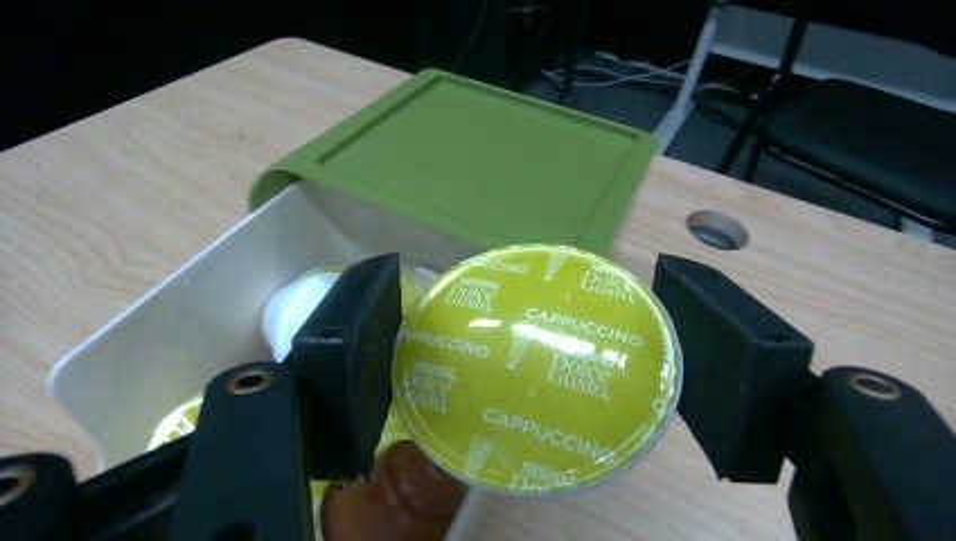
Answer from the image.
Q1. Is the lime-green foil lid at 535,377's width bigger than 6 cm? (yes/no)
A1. No.

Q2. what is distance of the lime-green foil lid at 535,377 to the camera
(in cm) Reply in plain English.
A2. From the viewpoint of this photo, the lime-green foil lid at 535,377 is 7.5 cm away.

